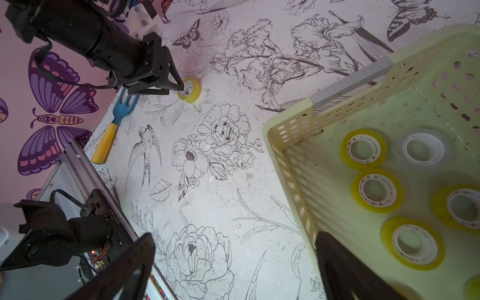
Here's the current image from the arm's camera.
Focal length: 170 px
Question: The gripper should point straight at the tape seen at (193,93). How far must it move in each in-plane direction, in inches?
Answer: Left by 3.6 inches; up by 1.0 inches.

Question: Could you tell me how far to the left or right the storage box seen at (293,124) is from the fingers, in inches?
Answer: Right by 2.8 inches.

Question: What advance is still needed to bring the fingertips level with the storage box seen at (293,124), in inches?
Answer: 5.5 inches.

